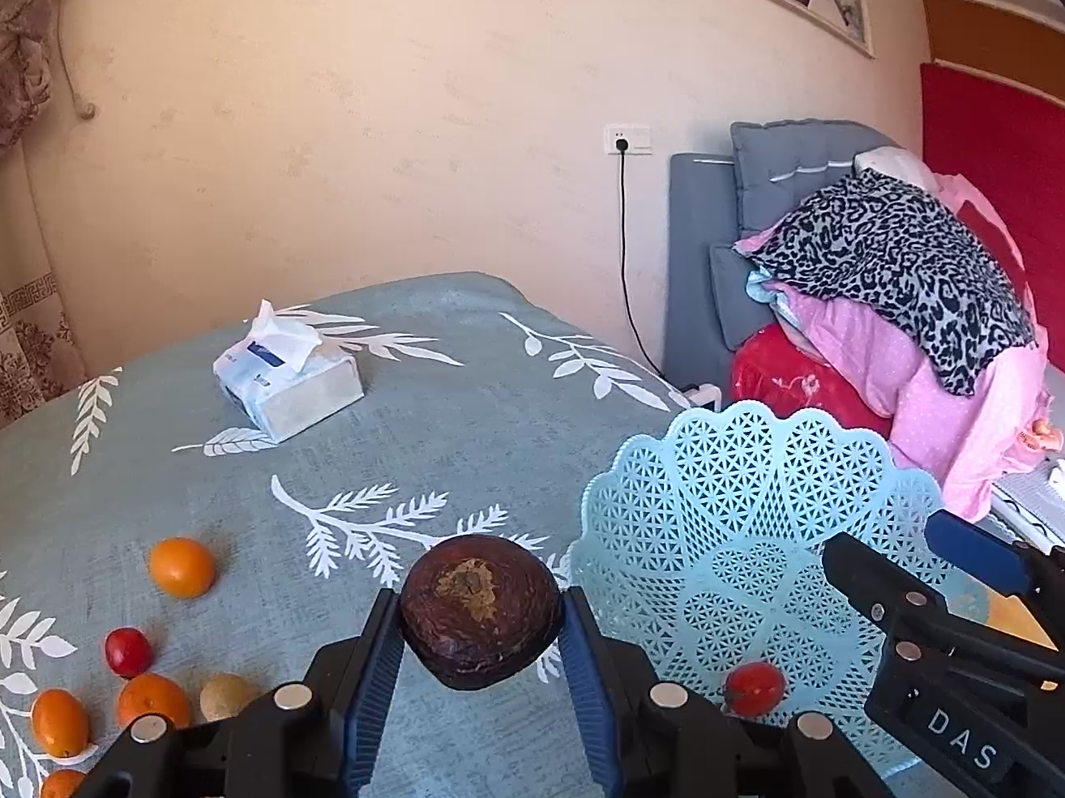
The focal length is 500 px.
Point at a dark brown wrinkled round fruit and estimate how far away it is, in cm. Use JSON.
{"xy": [481, 621], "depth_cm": 10.5}
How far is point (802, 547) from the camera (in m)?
0.244
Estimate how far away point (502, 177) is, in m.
1.124
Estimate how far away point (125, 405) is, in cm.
43.9
